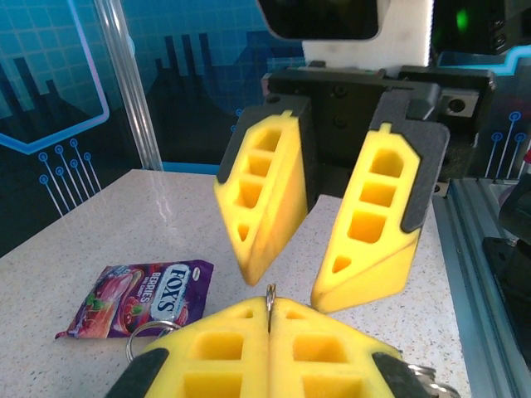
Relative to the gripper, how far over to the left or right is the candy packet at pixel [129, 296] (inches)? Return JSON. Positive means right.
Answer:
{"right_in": -6.9}
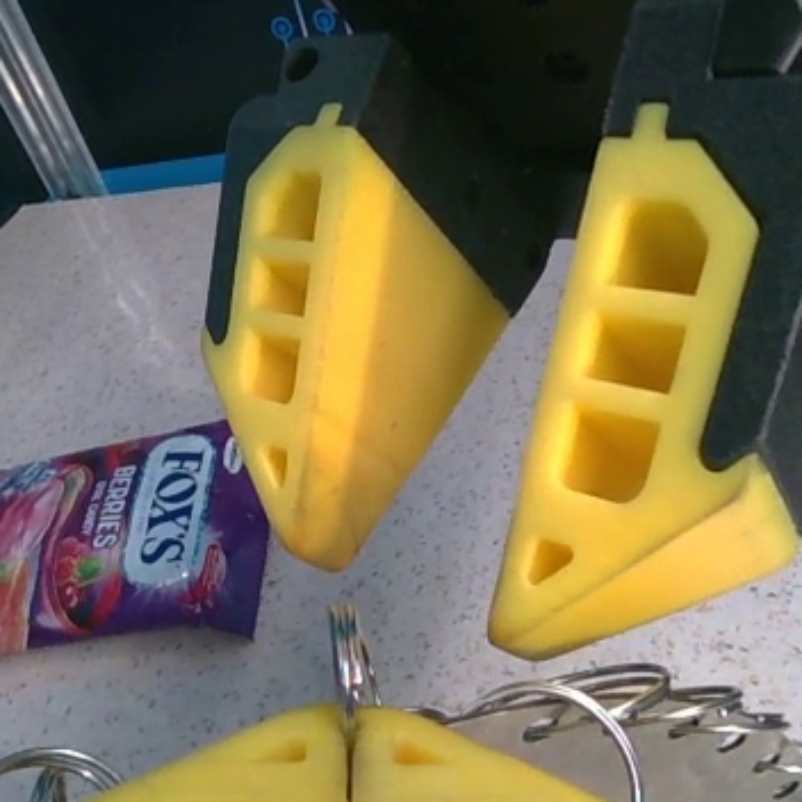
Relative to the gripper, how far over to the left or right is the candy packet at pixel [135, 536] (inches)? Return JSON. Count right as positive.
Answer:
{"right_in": -3.9}
